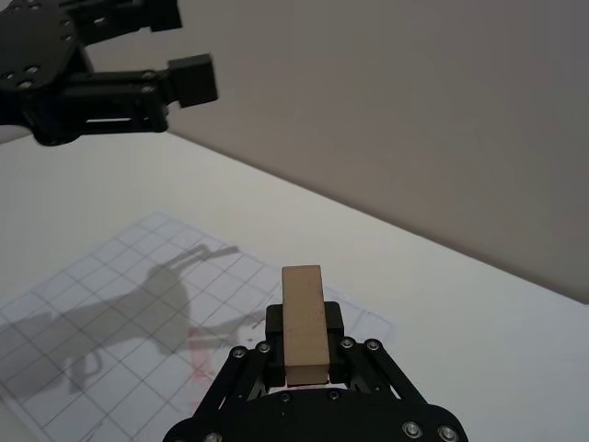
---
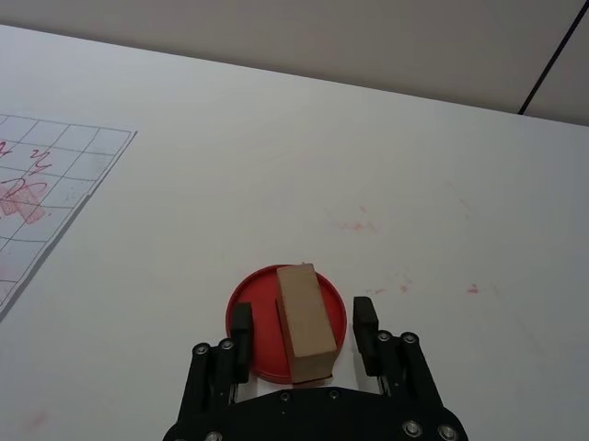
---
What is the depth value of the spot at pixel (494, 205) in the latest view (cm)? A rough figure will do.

27

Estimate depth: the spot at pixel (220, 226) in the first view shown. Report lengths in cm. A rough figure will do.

39

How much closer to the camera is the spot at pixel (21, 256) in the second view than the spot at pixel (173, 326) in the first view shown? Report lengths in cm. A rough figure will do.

8

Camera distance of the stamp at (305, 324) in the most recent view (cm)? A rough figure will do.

15

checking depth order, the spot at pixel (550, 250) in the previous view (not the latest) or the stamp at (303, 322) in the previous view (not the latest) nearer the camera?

stamp at (303, 322) in the previous view (not the latest)

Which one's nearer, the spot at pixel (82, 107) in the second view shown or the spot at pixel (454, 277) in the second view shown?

spot at pixel (454, 277) in the second view shown

